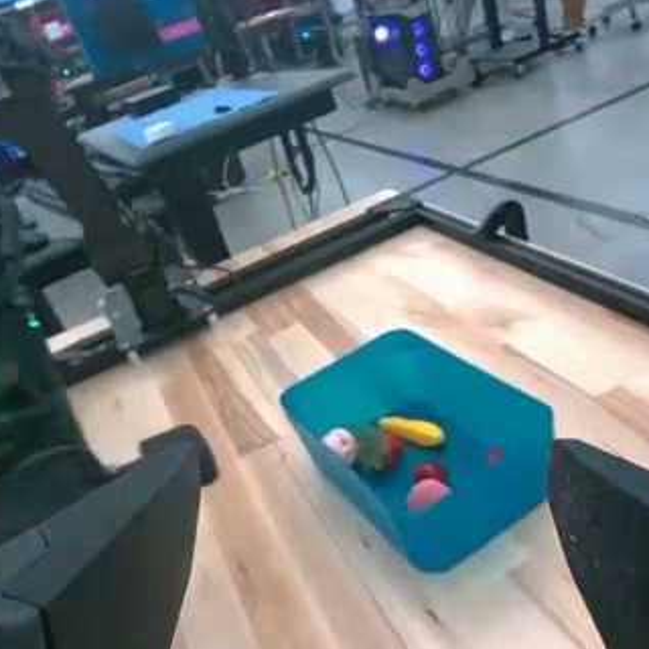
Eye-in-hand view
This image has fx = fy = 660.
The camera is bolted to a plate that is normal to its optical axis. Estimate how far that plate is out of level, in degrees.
Roughly 62 deg
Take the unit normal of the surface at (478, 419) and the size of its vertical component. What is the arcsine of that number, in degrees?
Roughly 10 deg
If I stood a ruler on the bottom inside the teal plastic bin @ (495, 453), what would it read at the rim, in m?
Roughly 0.061 m
